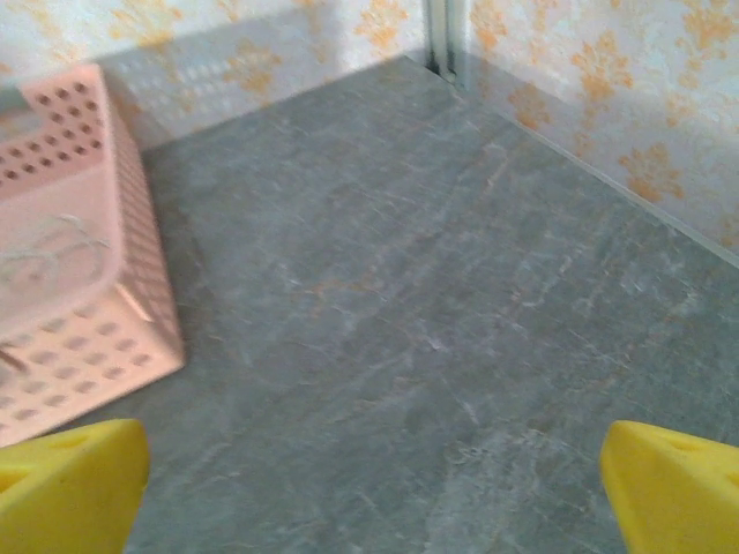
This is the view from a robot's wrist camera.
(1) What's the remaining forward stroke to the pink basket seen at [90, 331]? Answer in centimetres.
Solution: 10.2 cm
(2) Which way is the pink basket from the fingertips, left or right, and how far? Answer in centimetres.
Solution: Left 12.9 cm
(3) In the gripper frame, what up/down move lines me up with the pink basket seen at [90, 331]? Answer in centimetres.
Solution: Down 4.0 cm
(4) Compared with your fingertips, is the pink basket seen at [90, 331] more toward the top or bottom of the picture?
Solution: Top
